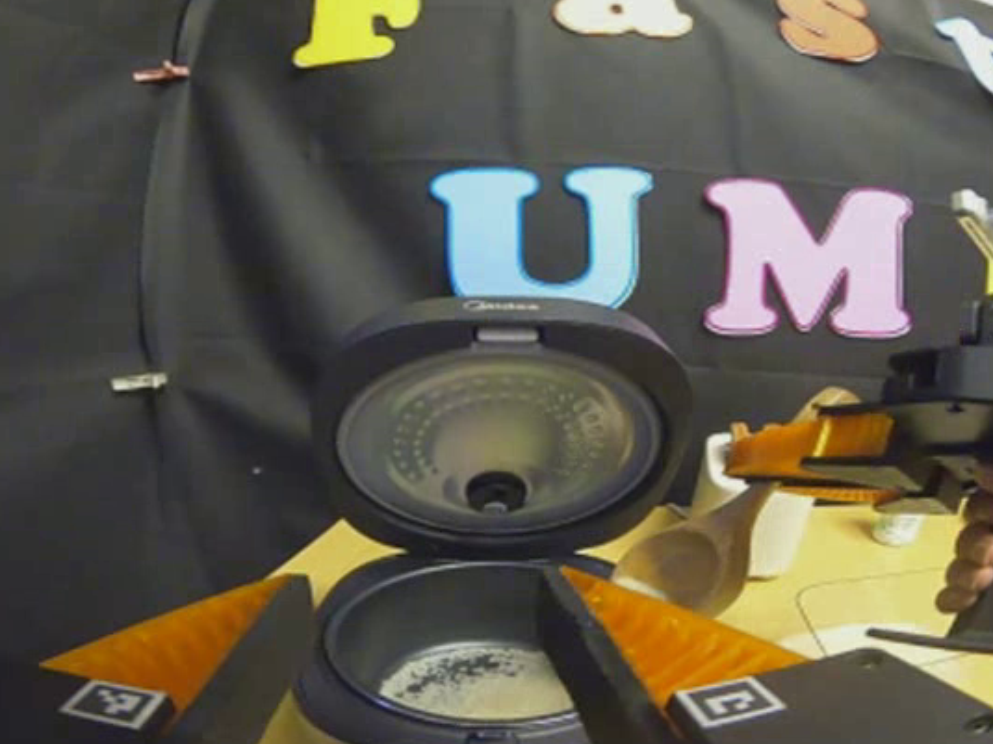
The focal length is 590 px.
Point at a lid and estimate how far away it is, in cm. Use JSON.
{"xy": [503, 405], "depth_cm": 37.3}
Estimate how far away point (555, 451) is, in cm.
39.6
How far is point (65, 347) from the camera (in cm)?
87.2
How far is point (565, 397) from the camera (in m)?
0.355
